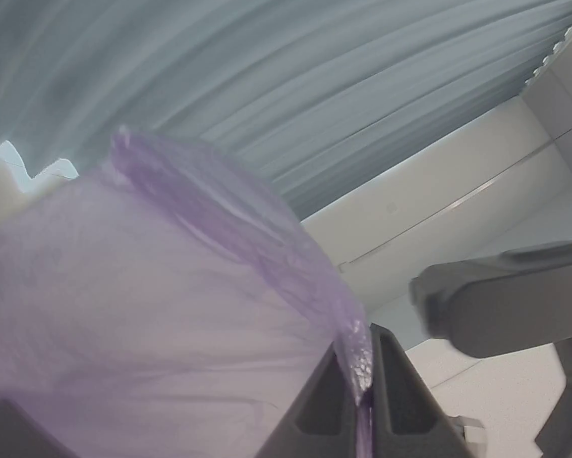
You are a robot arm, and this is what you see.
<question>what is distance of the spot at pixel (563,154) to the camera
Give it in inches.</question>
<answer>It's about 53.5 in away.</answer>
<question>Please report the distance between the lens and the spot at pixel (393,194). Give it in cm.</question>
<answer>That's 210.4 cm.</answer>
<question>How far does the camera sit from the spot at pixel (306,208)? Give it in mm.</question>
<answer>Looks like 2224 mm.</answer>
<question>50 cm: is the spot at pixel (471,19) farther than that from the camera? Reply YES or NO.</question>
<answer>YES</answer>
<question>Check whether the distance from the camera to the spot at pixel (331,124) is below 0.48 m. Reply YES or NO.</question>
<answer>NO</answer>
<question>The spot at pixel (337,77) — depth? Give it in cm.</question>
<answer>About 82.8 cm from the camera.</answer>
